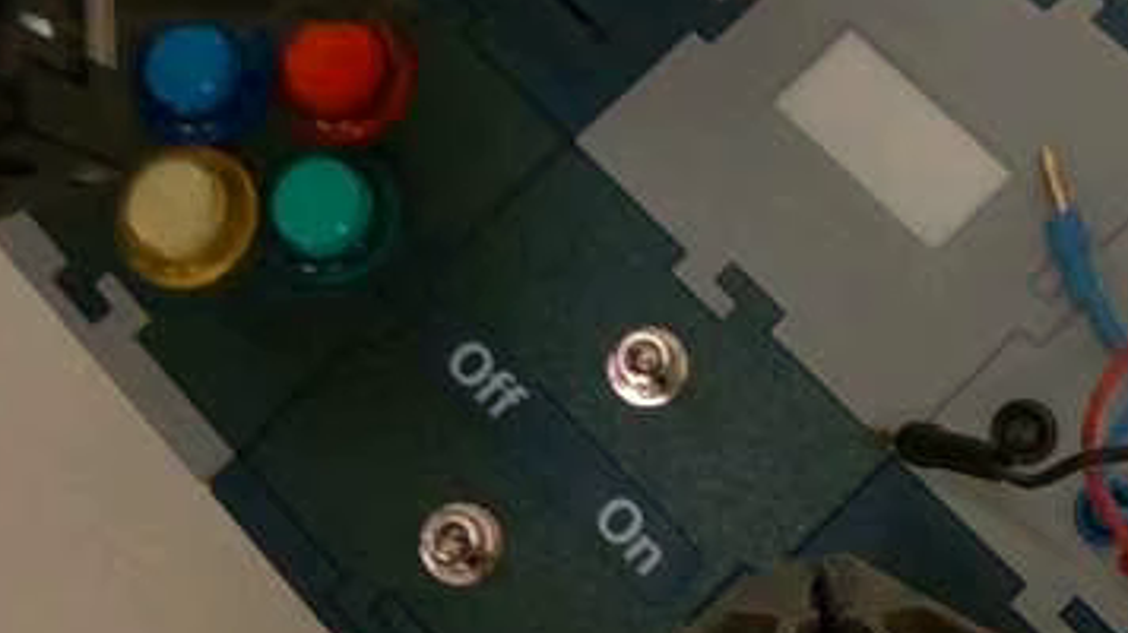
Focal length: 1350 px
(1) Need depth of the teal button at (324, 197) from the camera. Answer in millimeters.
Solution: 288
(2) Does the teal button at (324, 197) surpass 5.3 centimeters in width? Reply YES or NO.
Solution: NO
